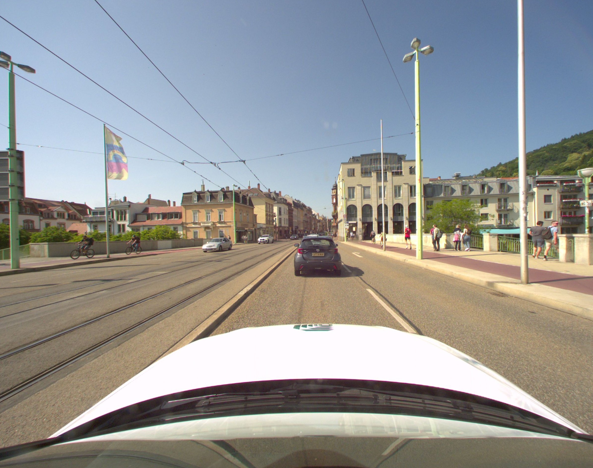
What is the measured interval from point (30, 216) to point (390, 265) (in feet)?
309

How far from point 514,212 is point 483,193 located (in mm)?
6120

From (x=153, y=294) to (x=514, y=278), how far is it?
984 cm

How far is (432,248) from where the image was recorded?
17803mm

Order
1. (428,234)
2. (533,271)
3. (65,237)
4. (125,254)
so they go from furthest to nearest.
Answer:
(65,237)
(125,254)
(428,234)
(533,271)

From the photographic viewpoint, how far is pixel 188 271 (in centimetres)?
1056

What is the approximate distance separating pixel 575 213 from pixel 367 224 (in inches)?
1375

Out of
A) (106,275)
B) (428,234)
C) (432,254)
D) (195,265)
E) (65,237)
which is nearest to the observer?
(106,275)

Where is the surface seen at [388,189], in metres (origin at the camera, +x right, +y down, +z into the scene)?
(17.07, -8.23, 43.54)

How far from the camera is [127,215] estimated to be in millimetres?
52818

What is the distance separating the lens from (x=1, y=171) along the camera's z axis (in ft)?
44.5

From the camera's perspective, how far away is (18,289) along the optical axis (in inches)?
321

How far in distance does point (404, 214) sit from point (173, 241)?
3809 cm

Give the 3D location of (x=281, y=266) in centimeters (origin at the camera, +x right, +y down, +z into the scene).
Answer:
(-67, 151, 1135)

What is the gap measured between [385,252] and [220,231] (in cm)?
3933

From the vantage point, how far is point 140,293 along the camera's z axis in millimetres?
6467

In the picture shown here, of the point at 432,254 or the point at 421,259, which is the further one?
the point at 432,254

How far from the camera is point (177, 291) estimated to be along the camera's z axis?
21.8ft

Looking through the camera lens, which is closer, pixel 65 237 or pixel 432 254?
pixel 432 254

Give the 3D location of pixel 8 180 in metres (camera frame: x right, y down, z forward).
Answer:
(-15.23, -2.82, 13.60)

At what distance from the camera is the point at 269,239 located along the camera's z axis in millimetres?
43385

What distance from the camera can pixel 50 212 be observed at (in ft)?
239

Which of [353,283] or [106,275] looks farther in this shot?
[106,275]
